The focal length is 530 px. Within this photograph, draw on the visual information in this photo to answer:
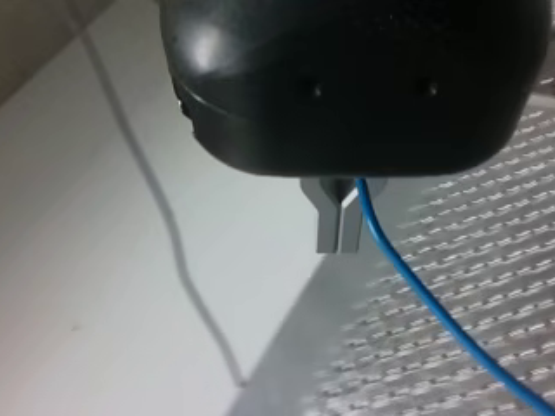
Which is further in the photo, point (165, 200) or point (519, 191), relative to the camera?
point (165, 200)

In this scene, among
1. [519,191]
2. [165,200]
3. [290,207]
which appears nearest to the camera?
[519,191]

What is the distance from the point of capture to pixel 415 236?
0.414 metres

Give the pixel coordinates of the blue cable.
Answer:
[429,307]

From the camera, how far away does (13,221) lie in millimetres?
593

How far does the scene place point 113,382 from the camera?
1.369ft

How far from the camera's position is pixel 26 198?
0.612m

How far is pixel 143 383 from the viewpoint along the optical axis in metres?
0.408

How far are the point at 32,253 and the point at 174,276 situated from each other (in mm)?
178

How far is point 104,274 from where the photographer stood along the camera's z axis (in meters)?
0.497

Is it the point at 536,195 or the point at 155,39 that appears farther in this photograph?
the point at 155,39

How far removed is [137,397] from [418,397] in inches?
8.24

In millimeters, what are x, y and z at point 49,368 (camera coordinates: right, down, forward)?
(-191, 135, 447)

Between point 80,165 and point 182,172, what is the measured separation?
14.5 cm

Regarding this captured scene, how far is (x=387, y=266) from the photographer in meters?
0.405

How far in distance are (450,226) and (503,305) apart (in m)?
0.079

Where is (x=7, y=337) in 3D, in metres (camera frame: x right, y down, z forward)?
(-0.244, 0.117, 0.484)

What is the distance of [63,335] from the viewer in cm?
46.4
